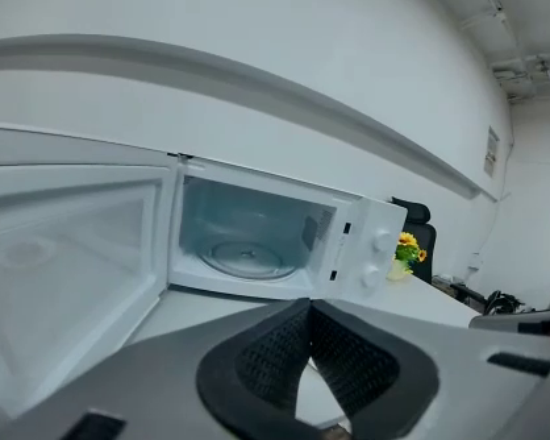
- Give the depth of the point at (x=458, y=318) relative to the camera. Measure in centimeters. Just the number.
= 38.0
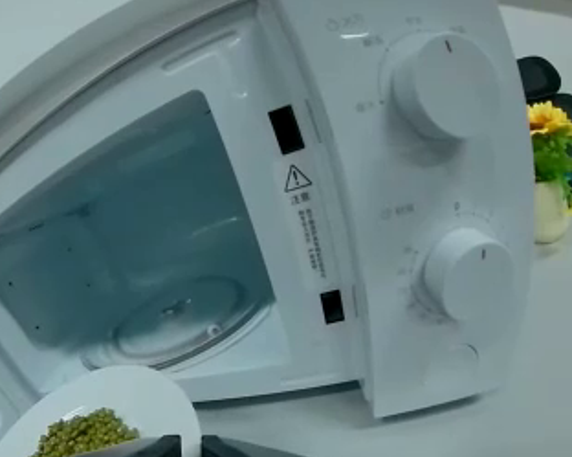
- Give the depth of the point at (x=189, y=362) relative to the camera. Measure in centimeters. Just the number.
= 19.6
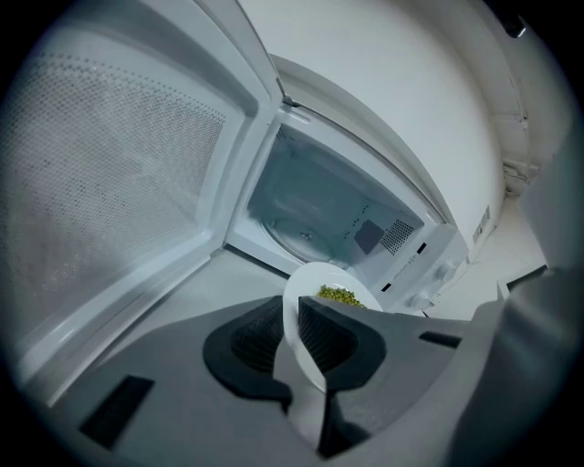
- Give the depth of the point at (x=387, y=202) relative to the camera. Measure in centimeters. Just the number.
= 29.1
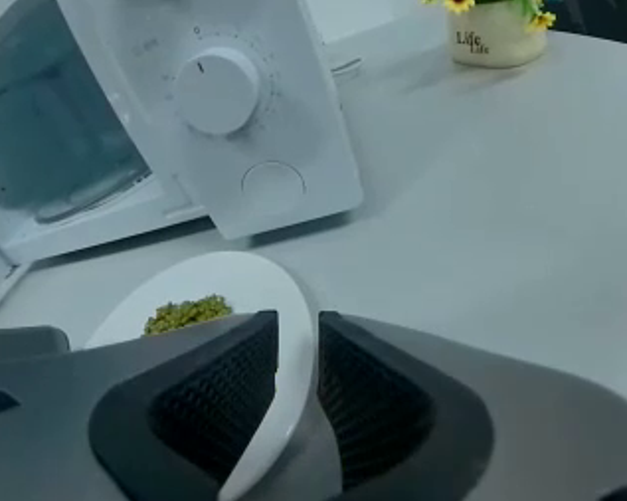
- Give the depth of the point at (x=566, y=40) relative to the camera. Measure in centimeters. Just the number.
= 26.4
